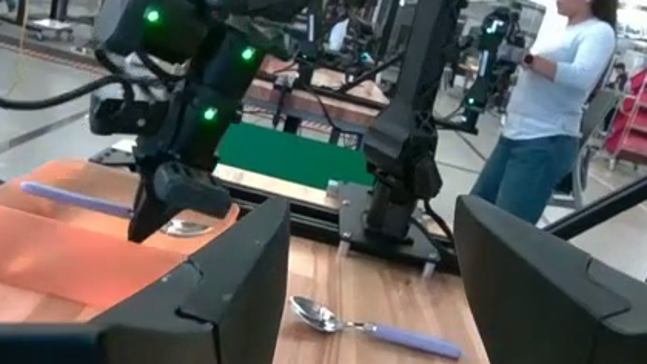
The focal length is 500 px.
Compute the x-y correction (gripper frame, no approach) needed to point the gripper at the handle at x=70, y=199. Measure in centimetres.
26 centimetres to the left and 16 centimetres down
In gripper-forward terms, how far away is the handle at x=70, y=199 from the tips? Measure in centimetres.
32 centimetres
